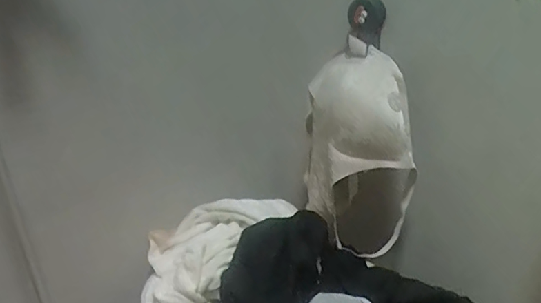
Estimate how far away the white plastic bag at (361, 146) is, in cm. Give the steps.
Endpoints: (363, 42), (358, 256)
Actual size ~ 37.2 cm
Size in pixels = sqrt((363 - 358)**2 + (256 - 42)**2) = 214 px
Focal length ~ 480 px
Depth = focal length * actual size / size in pixels = 480 * 37.2 / 214 = 83.4 cm
